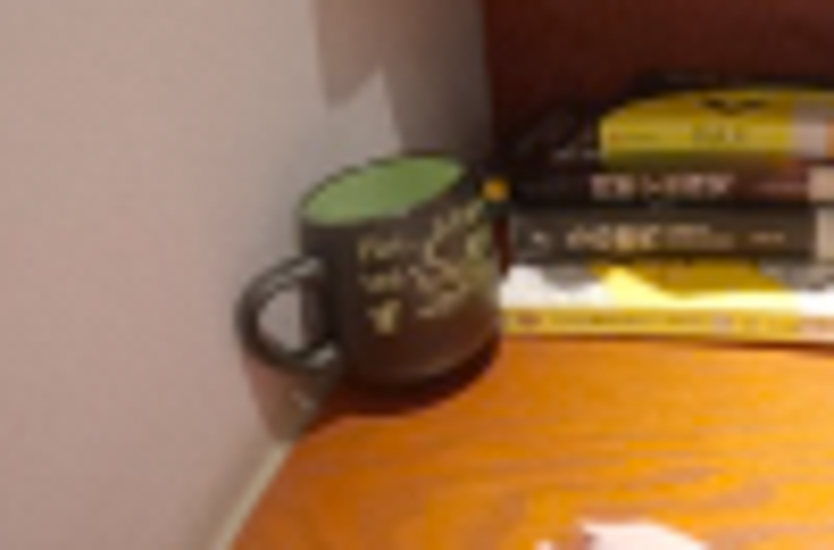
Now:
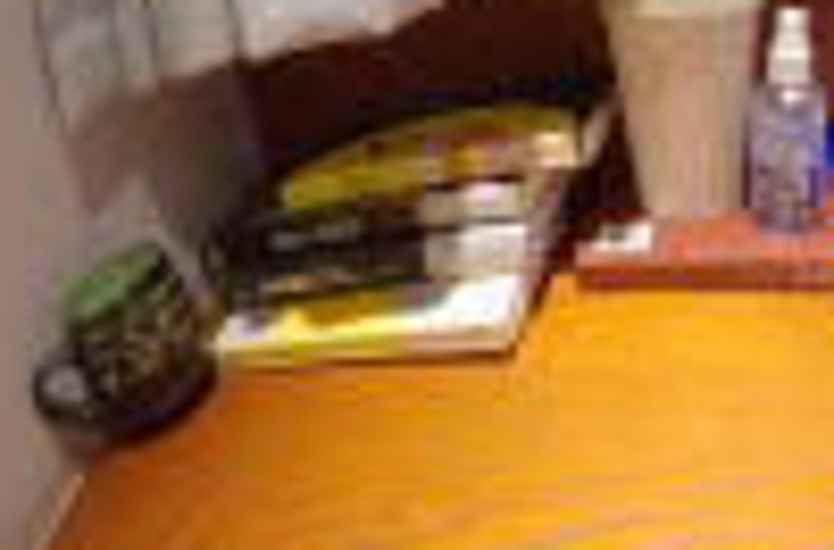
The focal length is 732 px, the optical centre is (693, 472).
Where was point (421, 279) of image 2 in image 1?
[805, 258]
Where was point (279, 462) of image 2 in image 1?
[660, 451]
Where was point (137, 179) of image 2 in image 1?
[379, 78]
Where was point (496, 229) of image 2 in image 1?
out of view
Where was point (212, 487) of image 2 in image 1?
[555, 476]
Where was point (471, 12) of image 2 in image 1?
out of view
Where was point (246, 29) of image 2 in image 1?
out of view
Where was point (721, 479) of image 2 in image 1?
out of view
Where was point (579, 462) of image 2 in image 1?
out of view
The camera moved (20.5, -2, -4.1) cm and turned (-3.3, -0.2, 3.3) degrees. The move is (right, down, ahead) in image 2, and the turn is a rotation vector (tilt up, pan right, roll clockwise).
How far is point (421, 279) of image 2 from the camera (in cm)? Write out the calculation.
In image 1: (805, 258)
Lens distortion: too large to triangulate
Depth by eye ≈ 39.2 cm
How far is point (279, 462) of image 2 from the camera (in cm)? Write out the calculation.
In image 1: (660, 451)
Lens distortion: too large to triangulate
Depth by eye ≈ 34.2 cm
